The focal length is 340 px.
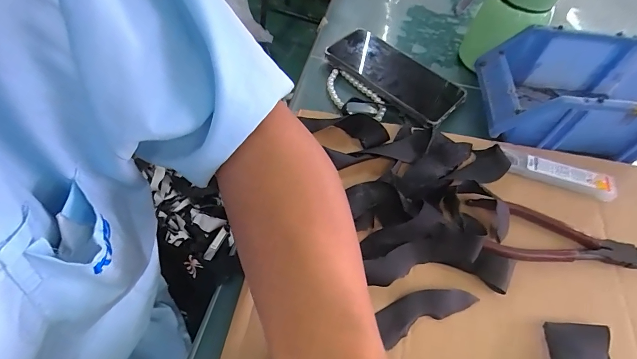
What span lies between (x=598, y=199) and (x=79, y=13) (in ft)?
1.324

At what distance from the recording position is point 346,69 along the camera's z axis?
411 millimetres

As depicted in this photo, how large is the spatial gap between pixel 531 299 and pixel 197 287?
35.3 cm

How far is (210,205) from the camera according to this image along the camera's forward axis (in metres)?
1.090

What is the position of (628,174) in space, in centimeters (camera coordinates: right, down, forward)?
(31.1, -0.5, 33.8)

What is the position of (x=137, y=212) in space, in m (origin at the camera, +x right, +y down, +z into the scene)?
(-0.133, 0.025, 0.247)

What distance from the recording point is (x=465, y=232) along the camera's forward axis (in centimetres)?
27.0

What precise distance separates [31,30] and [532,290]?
345 mm

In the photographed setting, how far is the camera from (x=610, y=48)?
373 millimetres

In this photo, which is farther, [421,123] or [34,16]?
[421,123]

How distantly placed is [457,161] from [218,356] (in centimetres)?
26.5

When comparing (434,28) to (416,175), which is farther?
(434,28)

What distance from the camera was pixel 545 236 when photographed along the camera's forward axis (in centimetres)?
29.7

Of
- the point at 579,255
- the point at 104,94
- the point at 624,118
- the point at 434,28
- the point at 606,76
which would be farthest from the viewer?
the point at 434,28

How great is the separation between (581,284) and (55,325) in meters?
0.372

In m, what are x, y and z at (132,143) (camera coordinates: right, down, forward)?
(-0.093, -0.018, 0.169)

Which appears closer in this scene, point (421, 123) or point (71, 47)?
point (71, 47)

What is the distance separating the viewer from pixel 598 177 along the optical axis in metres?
0.321

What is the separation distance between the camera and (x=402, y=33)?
0.487 m

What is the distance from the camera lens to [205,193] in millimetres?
1074

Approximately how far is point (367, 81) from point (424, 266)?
0.221m

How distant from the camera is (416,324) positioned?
250 millimetres

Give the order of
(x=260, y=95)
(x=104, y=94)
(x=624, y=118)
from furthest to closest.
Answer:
(x=624, y=118) > (x=260, y=95) > (x=104, y=94)
